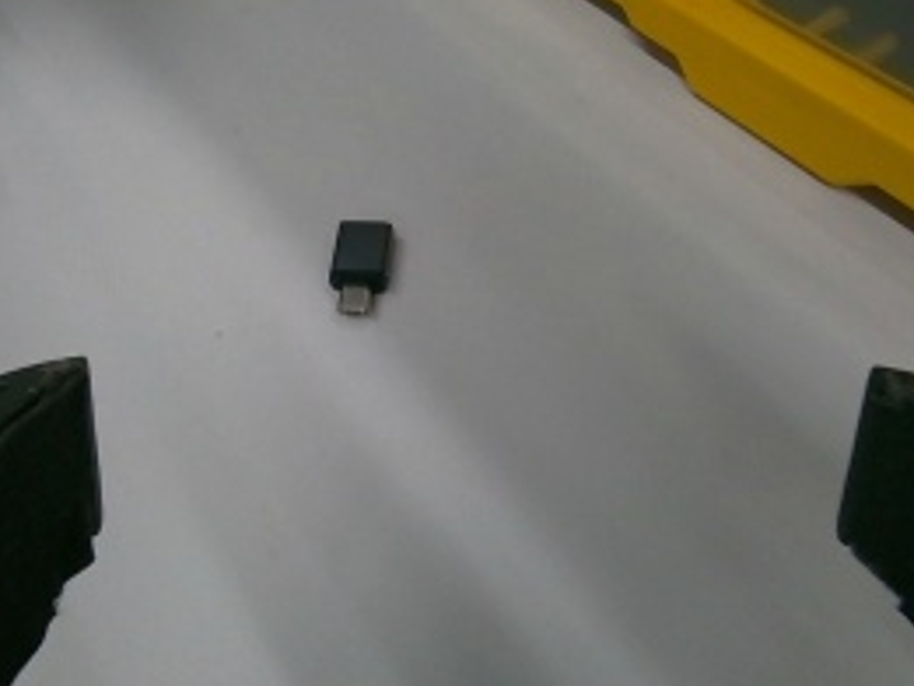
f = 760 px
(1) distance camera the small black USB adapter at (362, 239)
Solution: 19.9 cm
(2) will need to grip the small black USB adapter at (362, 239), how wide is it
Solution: 1.5 cm
